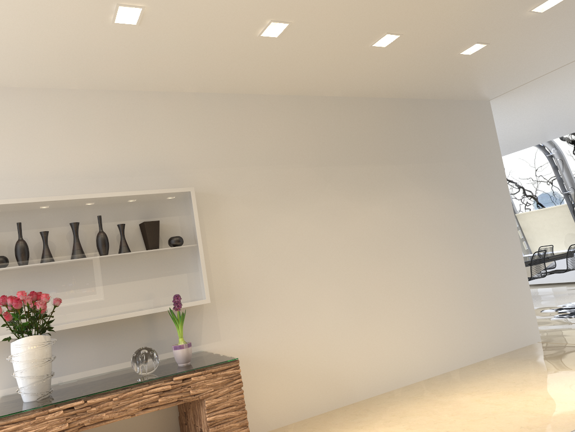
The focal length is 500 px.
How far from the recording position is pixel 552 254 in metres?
9.64

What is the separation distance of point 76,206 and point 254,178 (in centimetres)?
152

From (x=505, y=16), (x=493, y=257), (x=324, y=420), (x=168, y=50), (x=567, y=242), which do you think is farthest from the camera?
(x=567, y=242)

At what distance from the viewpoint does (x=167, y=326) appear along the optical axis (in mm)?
3853

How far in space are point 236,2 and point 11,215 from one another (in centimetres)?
204

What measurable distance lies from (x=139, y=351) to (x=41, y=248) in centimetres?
100

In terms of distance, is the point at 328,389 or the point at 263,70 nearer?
the point at 263,70

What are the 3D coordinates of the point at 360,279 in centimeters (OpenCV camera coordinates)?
(69, 61, 475)

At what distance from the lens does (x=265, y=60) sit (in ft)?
12.8

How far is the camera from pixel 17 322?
293cm

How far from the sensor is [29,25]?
2899 mm

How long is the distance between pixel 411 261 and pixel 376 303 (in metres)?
0.63

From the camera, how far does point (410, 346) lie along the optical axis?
16.0ft

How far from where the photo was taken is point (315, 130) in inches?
189

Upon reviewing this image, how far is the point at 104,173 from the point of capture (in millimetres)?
3837

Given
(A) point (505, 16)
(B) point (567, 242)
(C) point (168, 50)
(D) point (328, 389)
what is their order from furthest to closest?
(B) point (567, 242) > (D) point (328, 389) > (A) point (505, 16) > (C) point (168, 50)

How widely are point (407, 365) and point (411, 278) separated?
84 centimetres

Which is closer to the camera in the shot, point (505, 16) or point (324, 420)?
point (505, 16)

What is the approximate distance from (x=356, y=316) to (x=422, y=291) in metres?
0.86

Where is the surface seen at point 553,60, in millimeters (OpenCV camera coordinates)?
(2669, -1555, 4988)

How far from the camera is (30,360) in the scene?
9.47 feet

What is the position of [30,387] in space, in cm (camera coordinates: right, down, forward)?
(-149, 99, 290)

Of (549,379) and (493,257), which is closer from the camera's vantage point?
(549,379)
